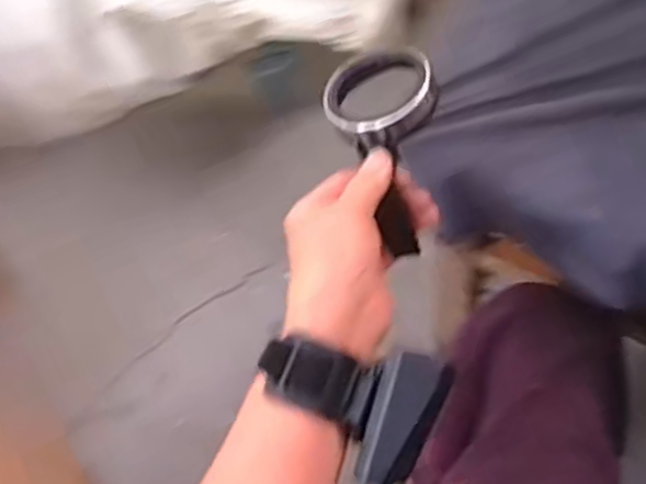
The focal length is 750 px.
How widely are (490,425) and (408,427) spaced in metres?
0.15

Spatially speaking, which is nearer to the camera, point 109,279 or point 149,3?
point 149,3

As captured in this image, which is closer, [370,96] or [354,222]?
[354,222]

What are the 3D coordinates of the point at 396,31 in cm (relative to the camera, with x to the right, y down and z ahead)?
(6.9, -19.4, 68.8)

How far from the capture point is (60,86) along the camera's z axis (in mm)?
999

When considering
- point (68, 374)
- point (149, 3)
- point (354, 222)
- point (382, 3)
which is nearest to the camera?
point (354, 222)

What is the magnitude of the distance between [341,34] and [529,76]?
22.4 cm

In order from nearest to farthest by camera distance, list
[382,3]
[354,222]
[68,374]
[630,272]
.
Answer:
[354,222] → [630,272] → [382,3] → [68,374]

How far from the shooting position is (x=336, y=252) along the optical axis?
40.1 cm

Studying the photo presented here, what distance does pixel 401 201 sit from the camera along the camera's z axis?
46.1cm

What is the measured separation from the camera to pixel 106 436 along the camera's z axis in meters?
0.91

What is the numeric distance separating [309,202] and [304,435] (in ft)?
0.45

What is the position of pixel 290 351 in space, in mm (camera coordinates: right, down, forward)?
(-15, 55, 382)

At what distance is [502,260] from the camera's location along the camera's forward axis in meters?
0.65

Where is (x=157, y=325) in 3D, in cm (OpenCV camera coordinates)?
(-20.2, 10.4, 96.8)

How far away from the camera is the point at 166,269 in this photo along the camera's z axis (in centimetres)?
99.7

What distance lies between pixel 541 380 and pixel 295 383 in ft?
0.66

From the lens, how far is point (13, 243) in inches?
40.25

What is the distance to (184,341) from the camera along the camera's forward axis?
960 millimetres

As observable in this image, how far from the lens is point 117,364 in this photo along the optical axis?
94.6cm

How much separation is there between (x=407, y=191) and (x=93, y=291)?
632 millimetres
